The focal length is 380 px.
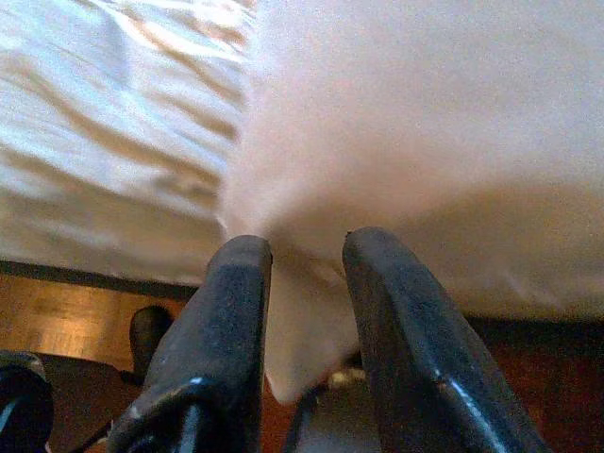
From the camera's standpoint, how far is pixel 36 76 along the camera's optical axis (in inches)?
8.71

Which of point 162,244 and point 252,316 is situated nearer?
point 252,316

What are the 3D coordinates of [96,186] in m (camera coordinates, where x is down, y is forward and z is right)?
(-0.022, 0.228, -0.123)

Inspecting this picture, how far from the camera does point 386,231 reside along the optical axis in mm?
93

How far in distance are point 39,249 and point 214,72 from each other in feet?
0.59

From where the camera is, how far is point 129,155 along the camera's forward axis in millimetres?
216

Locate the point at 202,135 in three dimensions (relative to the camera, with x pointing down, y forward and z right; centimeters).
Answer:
(-4.7, 20.5, -5.3)

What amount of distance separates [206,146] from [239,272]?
149mm

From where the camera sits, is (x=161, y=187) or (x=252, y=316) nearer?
(x=252, y=316)

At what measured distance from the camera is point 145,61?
0.712 feet

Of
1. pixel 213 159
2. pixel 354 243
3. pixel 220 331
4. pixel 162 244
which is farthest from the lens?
pixel 162 244

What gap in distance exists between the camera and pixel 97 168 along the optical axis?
22.2 centimetres

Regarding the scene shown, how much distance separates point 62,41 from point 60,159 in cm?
7.0

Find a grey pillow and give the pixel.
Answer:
[425,141]

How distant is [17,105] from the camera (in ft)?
0.72

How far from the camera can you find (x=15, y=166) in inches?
8.90

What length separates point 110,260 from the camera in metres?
0.27

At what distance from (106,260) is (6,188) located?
0.07 meters
